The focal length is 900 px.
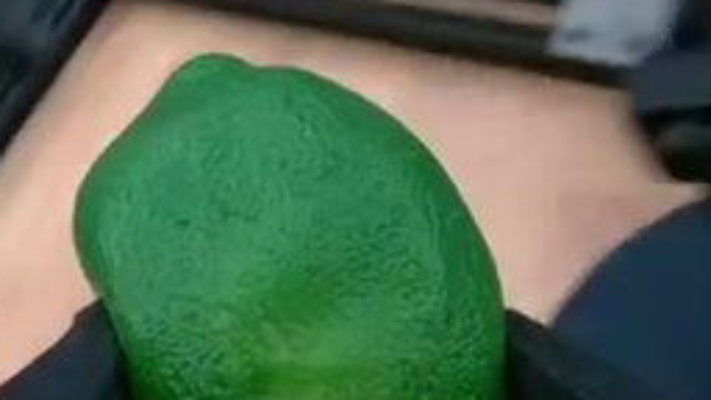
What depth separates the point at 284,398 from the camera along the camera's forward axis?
3.36 inches

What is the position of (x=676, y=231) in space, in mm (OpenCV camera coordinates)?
(144, 15, 431)

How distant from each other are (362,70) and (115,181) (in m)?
0.419

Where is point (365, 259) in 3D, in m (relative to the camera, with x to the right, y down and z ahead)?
(0.001, 0.006, 0.089)

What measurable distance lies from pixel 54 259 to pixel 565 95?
0.280 m

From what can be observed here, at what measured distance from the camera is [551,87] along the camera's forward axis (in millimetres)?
491

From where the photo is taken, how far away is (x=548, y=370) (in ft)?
0.295

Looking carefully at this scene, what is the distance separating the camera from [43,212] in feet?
1.547

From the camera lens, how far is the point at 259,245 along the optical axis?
87mm

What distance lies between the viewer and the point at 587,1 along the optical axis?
0.496m

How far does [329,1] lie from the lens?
1.725 ft

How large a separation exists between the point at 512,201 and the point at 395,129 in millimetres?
357

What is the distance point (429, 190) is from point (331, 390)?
0.024m

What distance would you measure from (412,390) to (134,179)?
3.7cm

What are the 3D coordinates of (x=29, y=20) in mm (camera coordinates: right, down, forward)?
(-195, -107, 516)

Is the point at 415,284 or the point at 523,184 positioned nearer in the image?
the point at 415,284

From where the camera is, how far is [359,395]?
0.086 m

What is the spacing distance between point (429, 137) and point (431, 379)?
395 mm

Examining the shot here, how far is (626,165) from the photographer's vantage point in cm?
45.8
